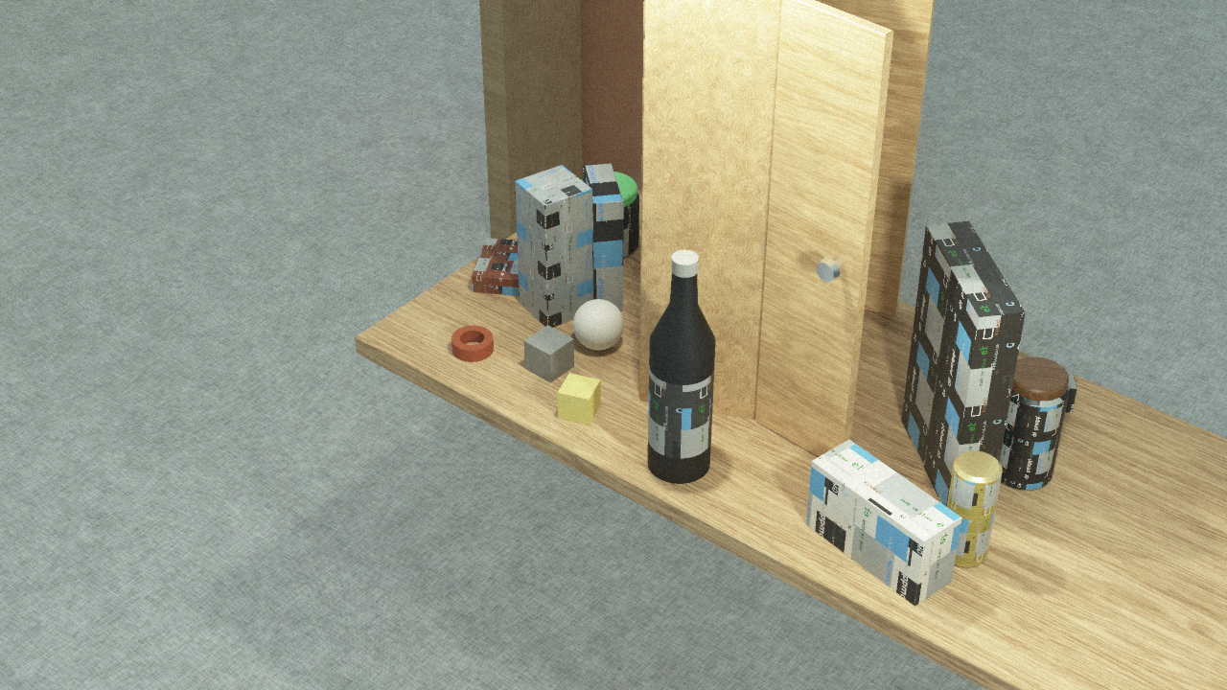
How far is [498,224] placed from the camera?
3.78 m

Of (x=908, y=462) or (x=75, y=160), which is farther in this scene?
(x=75, y=160)

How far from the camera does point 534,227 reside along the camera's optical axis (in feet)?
7.58

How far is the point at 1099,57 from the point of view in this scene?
14.967 feet

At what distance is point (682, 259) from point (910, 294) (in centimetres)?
182.5

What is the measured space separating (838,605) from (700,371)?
0.30 meters

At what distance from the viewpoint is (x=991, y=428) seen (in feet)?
6.59

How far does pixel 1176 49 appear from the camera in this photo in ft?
15.08

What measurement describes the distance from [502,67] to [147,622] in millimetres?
1288

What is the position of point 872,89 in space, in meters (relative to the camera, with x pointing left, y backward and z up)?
(-0.268, -1.846, 0.264)

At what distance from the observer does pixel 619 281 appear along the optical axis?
2383mm

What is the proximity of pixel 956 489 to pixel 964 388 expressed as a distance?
0.11m

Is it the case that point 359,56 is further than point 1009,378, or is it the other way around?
point 359,56

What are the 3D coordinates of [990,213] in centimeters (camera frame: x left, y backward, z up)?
(-84.0, -397.3, 29.3)

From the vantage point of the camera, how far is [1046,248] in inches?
151.96

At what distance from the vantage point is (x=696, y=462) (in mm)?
2119

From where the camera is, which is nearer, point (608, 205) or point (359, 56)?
point (608, 205)
